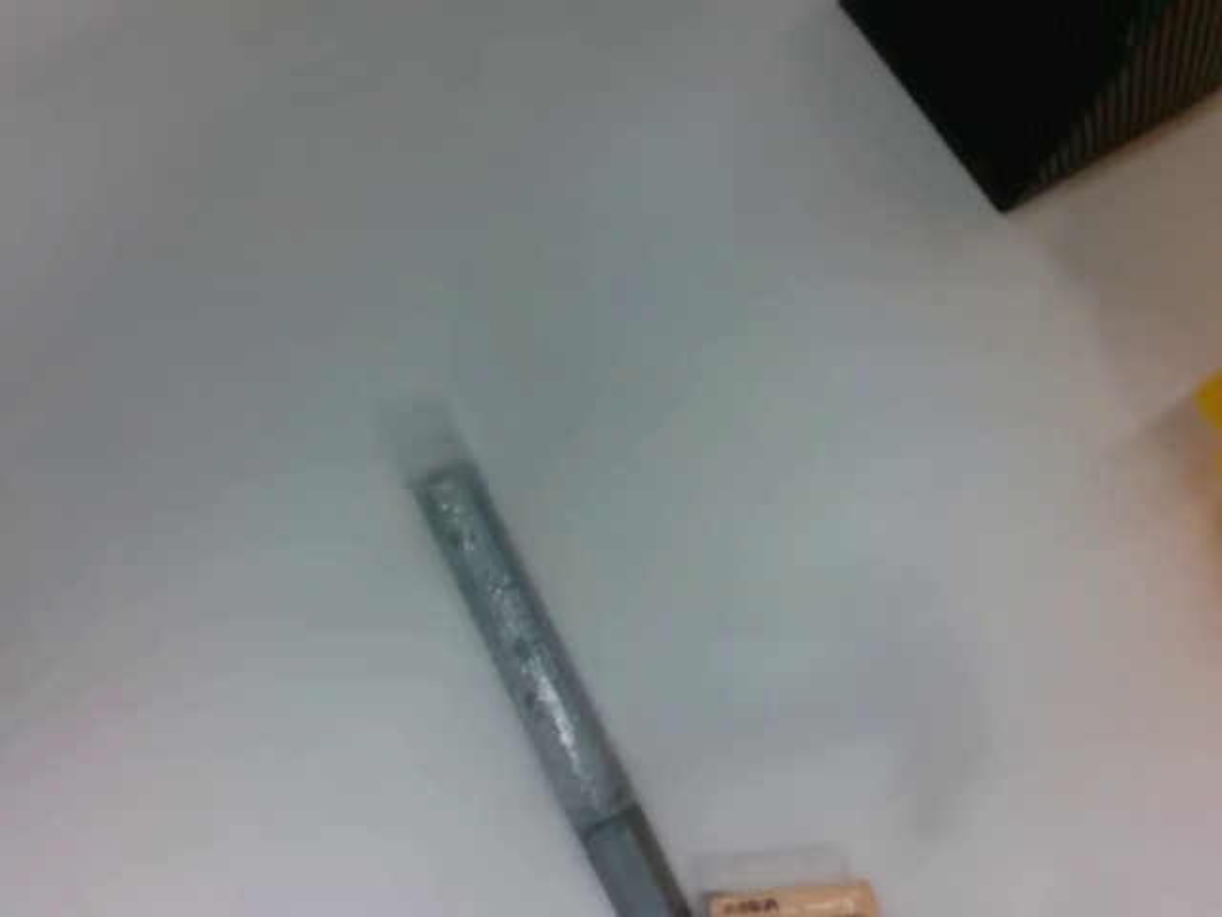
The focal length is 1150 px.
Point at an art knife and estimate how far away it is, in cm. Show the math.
Pixel: (537, 690)
Opposite edges: (501, 678), (564, 647)
Size in the image = sqrt((564 - 501)^2 + (678 - 647)^2) = 70 px
Real size ≈ 1.5 cm
Depth = focal length * real size / size in the image = 1150 * 1.5 / 70 = 24.6 cm
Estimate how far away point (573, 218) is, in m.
0.28
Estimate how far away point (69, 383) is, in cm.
26.0
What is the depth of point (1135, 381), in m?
0.27
